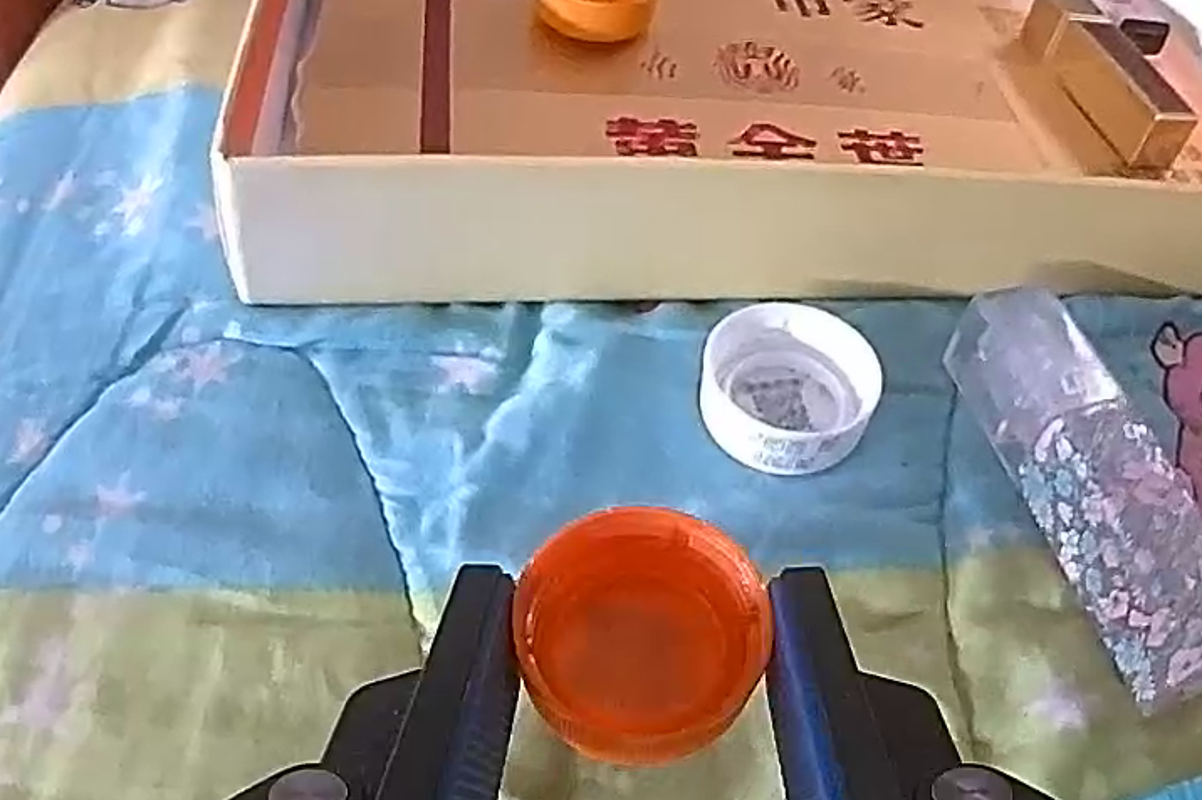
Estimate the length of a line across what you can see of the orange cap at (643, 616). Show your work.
Actual size ~ 3.1 cm
Endpoints: (643, 507), (643, 767)
Size in pixels = 767 - 507 = 260 px
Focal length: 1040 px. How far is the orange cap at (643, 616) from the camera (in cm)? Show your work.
Depth = focal length * actual size / size in pixels = 1040 * 3.1 / 260 = 12.4 cm
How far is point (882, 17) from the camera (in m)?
0.28
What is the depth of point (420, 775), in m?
0.08
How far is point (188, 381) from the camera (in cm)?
16.6
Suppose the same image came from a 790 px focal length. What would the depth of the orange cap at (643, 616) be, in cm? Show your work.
Depth = focal length * actual size / size in pixels = 790 * 3.1 / 260 = 9.4 cm
